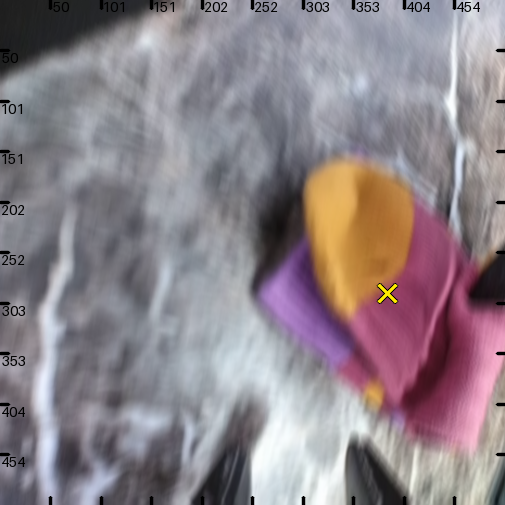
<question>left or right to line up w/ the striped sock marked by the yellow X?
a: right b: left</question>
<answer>a: right</answer>
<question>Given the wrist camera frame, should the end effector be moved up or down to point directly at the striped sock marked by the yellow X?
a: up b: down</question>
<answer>a: up</answer>
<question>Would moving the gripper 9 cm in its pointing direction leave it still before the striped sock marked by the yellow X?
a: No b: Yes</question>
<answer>a: No</answer>
